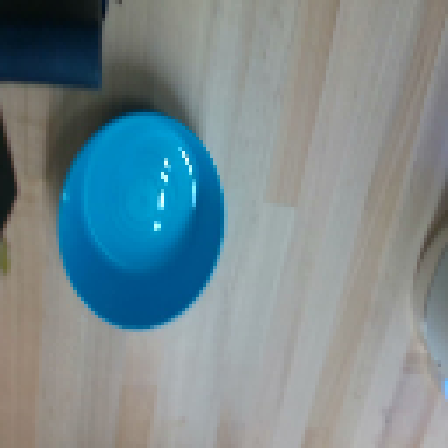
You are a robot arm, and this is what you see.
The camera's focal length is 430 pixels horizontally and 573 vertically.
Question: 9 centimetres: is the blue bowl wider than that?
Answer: Yes.

